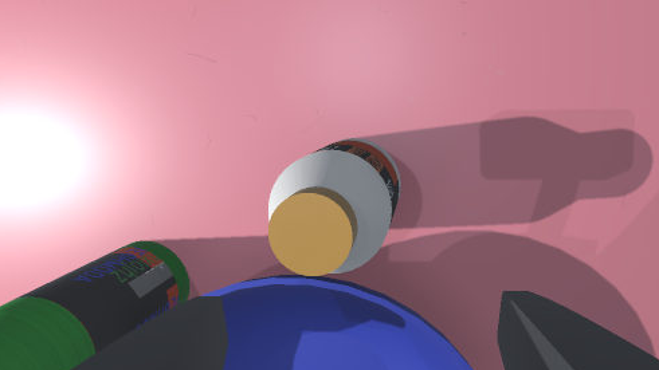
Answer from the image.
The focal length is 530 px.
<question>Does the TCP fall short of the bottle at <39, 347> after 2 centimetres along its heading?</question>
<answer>Yep</answer>
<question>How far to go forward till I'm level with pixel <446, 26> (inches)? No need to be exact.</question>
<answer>6 inches along the approach axis.</answer>
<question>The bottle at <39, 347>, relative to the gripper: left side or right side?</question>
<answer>I'd say left.</answer>
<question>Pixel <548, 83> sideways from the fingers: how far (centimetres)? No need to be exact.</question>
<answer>9 centimetres to the right, approximately.</answer>
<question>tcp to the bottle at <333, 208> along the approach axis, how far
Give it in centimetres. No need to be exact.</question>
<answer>Estimated 4 centimetres.</answer>
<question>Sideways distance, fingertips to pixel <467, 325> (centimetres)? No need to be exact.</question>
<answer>Roughly 6 centimetres to the right.</answer>
